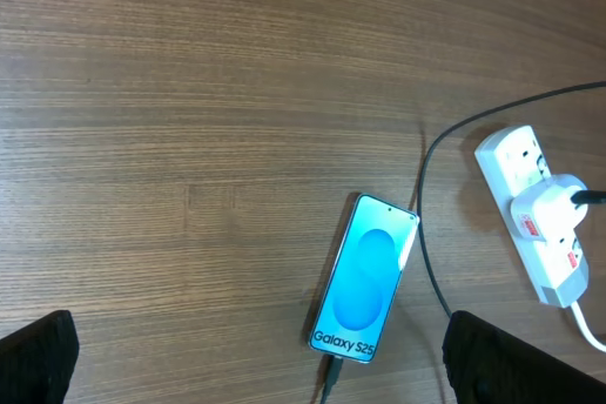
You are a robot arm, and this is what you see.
To place the socket at the phone, which direction across the image would it travel, left or right?
=> Left
In screen terms, is the socket up or down from the phone?
=> Up
